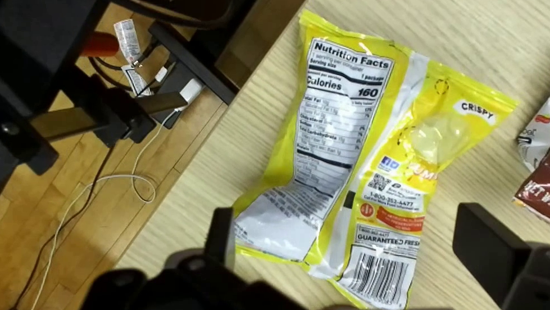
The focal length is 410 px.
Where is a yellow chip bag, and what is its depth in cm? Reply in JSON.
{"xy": [390, 113], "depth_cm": 22.8}
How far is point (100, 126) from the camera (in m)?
0.280
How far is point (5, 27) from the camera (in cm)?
22.5
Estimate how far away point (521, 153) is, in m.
0.255
